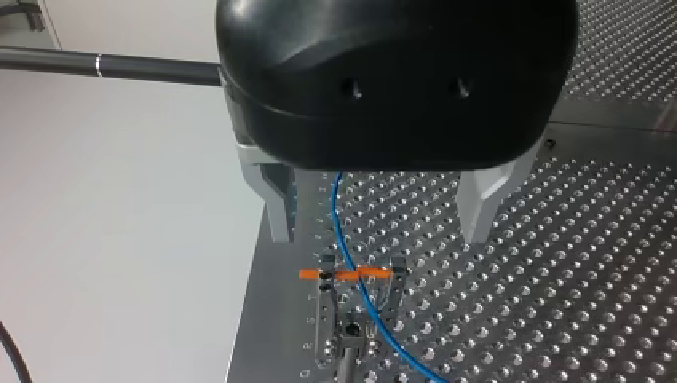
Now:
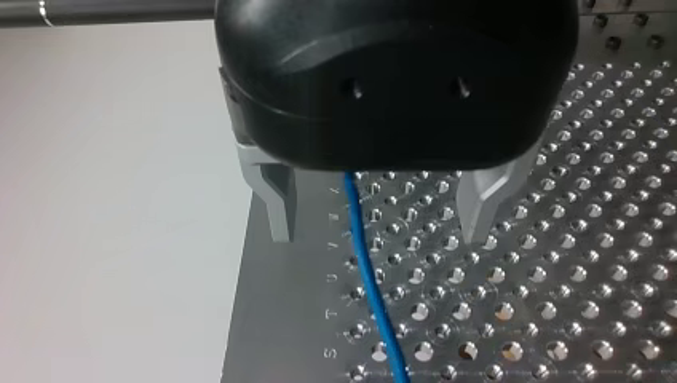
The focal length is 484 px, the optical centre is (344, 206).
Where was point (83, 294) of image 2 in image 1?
[137, 274]
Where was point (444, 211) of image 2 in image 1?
[392, 240]
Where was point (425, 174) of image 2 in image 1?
[382, 215]
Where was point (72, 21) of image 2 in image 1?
[119, 75]
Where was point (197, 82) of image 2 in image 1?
[220, 134]
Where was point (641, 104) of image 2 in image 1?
[532, 185]
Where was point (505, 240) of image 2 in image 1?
[429, 262]
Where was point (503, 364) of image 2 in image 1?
[419, 334]
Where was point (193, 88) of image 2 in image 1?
[217, 139]
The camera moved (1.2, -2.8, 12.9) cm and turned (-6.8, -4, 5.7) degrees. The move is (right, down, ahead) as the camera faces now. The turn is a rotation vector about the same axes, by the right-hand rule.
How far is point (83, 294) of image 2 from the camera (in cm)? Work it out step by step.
In image 1: (137, 274)
Lens distortion: small
Corrected for the turn = (137, 274) rotated by (6.8, 4, -5.7) degrees = (183, 233)
Shift in x = 183 - 83 = 100 px
Pixels from centre = 183 - 344 = -161 px
Depth = (focal length × move right - pixels from centre × move ahead) / shift = (484 × 1.2 - (-161) × 12.9) / 100 = (580.8 - (-2076.9)) / 100 = 2657.7 / 100 = 26.6 cm
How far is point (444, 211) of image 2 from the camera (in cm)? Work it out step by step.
In image 1: (392, 240)
Lens distortion: small
Corrected for the turn = (392, 240) rotated by (6.8, 4, -5.7) degrees = (427, 176)
Shift in y = 176 - 211 = -35 px
Pixels from centre = 176 - 206 = -30 px
Depth = (focal length × move down - pixels from centre × move ahead) / shift = (484 × (-2.8) - (-30) × 12.9) / (-35) = (-1355.2 - (-387)) / (-35) = -968.2 / (-35) = 27.7 cm
